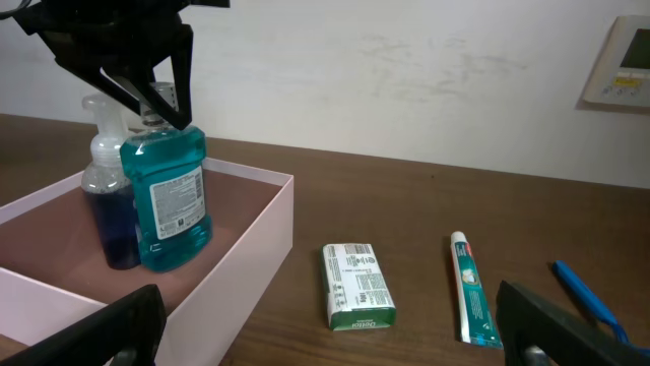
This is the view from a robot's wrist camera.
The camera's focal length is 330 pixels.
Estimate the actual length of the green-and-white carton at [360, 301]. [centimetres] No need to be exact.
9
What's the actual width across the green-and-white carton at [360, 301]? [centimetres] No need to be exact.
5
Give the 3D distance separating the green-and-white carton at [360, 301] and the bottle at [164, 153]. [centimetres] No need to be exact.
21
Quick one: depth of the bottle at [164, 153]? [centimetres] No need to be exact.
28
